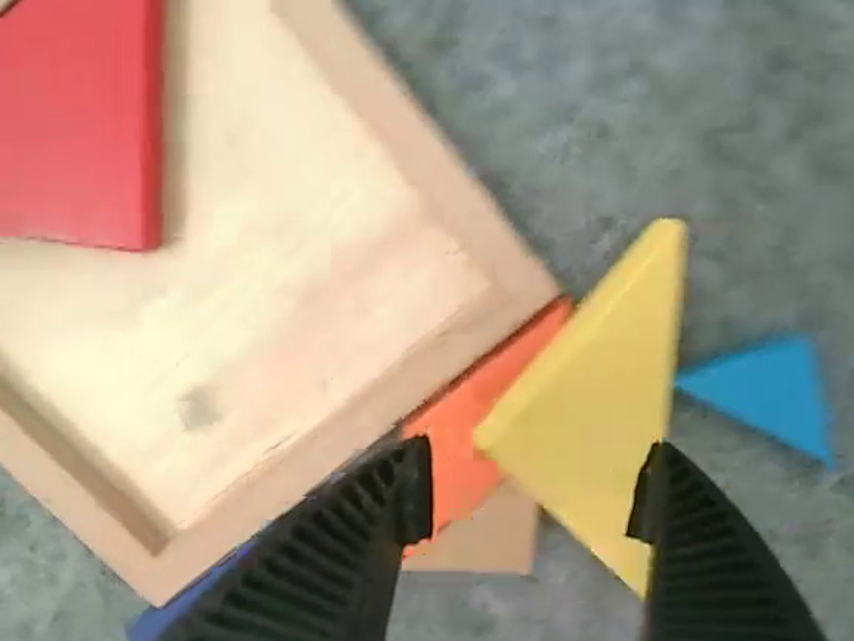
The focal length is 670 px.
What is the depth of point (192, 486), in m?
0.163
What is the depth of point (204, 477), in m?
0.163
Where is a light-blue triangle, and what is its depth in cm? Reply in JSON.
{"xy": [763, 392], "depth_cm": 16.4}
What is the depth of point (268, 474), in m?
0.157
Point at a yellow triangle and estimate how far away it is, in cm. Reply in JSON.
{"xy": [591, 392], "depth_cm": 15.1}
